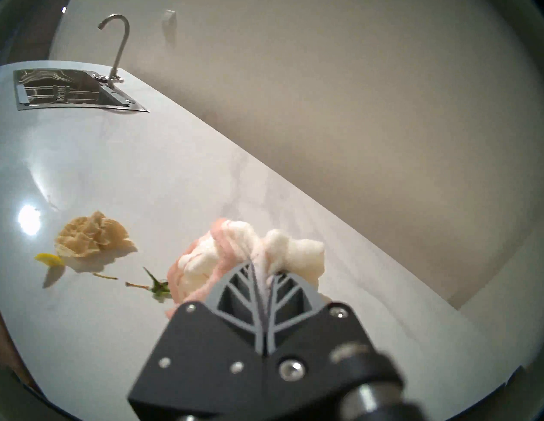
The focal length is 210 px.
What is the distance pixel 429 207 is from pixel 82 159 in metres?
1.163

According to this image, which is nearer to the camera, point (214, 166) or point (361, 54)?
point (214, 166)

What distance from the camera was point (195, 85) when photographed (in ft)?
3.409

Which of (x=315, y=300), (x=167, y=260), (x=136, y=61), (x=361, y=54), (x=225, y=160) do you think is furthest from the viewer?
(x=136, y=61)

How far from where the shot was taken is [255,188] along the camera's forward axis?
2.077 feet

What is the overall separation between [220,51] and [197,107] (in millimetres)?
310

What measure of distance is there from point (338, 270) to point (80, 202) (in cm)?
53.0

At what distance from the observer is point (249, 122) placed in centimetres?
100.6

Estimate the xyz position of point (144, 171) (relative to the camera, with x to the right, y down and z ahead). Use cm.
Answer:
(-27.3, -8.4, 42.5)

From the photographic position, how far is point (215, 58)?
0.956 metres

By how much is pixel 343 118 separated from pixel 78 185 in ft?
2.977

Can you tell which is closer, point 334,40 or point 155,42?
point 334,40

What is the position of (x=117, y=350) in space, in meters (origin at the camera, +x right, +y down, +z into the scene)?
(-0.153, 0.139, 0.172)

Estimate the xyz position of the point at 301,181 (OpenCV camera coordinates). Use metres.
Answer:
(0.144, -0.139, 1.003)

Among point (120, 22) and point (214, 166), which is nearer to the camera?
point (214, 166)

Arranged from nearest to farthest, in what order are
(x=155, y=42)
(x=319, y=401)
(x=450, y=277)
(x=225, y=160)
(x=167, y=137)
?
(x=319, y=401) < (x=167, y=137) < (x=225, y=160) < (x=450, y=277) < (x=155, y=42)

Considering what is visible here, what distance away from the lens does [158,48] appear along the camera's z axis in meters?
1.044

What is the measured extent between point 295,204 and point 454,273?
88.0 centimetres

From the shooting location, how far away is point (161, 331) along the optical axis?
0.212 metres

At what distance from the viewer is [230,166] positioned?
2.219ft

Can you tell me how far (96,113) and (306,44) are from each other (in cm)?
83.4

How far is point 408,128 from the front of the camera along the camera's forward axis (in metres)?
0.780

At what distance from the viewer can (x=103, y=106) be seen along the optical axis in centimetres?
56.0
